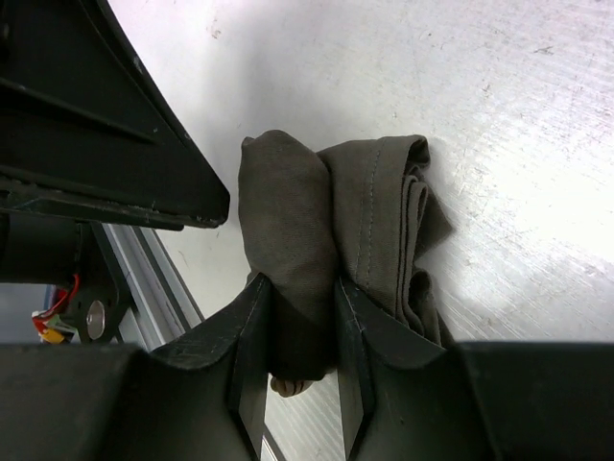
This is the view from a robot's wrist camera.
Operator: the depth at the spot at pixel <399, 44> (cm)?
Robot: ~16.3 centimetres
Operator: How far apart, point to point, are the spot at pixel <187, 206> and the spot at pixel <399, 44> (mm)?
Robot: ~114 millimetres
